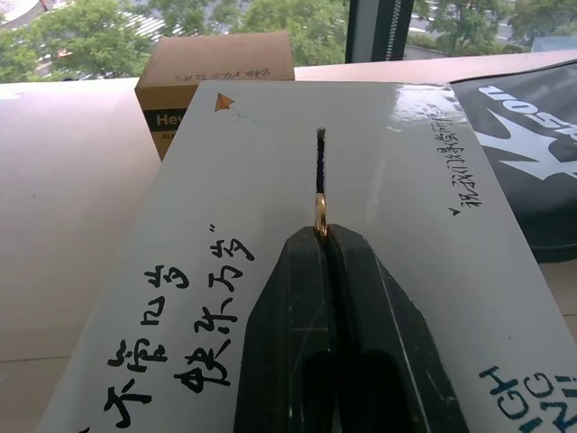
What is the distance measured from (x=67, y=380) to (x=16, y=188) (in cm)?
29.0

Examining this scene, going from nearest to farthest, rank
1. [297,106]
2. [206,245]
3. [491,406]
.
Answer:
[491,406] < [206,245] < [297,106]

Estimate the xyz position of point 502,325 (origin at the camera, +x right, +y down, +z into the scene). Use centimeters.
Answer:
(5.6, 2.8, 9.2)

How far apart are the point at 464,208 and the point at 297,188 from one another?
57 millimetres

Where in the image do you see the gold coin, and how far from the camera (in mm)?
(320, 212), 102 mm

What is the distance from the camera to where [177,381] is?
83 mm

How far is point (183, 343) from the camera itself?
0.293 feet

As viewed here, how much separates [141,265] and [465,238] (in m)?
0.101

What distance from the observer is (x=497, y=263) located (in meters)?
0.106

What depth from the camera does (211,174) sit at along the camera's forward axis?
0.131 m

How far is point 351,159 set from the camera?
0.137 metres

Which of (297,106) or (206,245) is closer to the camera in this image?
(206,245)

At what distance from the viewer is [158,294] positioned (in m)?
0.099

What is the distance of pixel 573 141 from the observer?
0.956 ft

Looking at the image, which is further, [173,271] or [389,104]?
[389,104]

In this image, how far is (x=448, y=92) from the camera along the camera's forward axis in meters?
0.170

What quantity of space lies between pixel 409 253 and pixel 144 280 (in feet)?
0.260

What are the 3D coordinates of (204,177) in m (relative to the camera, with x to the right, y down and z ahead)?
(-0.031, -0.015, 0.130)
